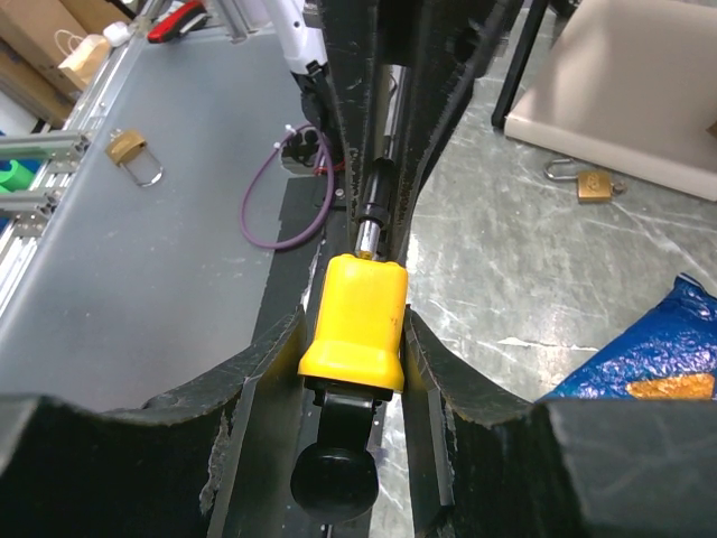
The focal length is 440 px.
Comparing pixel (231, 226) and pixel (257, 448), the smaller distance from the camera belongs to pixel (257, 448).
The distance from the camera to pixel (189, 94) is 71.3 cm.
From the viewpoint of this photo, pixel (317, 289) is 49.2 cm away.
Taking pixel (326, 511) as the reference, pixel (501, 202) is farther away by 38.4 cm.
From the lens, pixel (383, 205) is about 13.6 cm away.
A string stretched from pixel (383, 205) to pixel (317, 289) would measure 36.3 cm.
